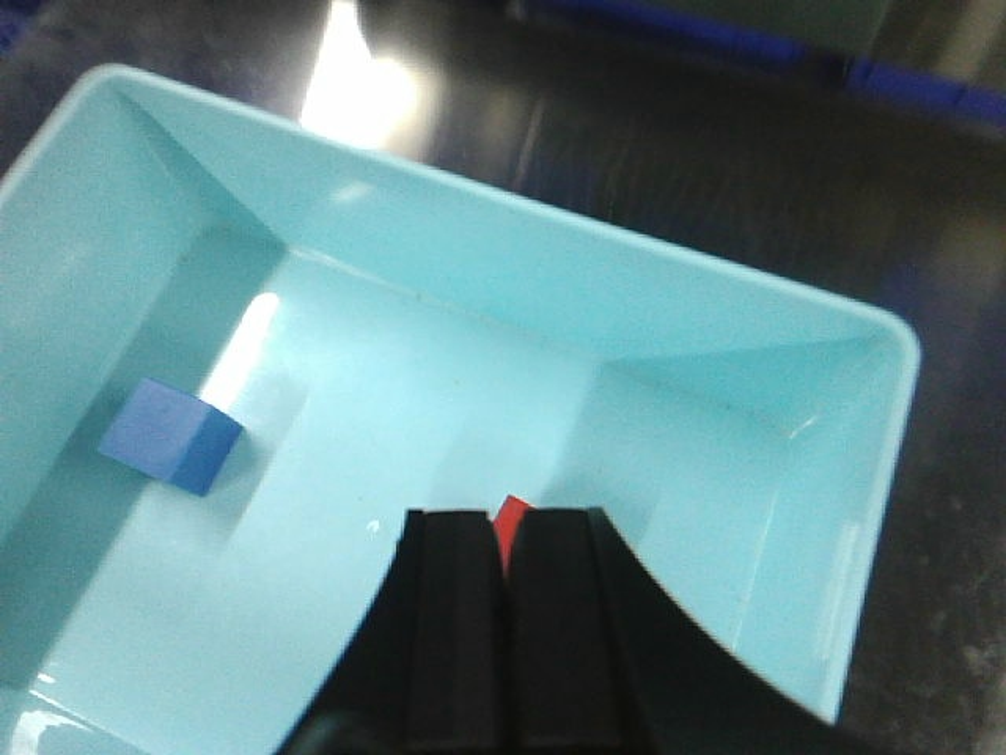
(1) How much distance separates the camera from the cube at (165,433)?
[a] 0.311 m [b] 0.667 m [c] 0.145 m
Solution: a
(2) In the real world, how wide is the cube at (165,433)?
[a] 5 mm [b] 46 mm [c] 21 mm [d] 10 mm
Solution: b
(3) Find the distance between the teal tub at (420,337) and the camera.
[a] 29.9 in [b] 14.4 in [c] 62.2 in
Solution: b
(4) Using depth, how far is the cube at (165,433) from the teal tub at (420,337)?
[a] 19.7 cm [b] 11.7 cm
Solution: b
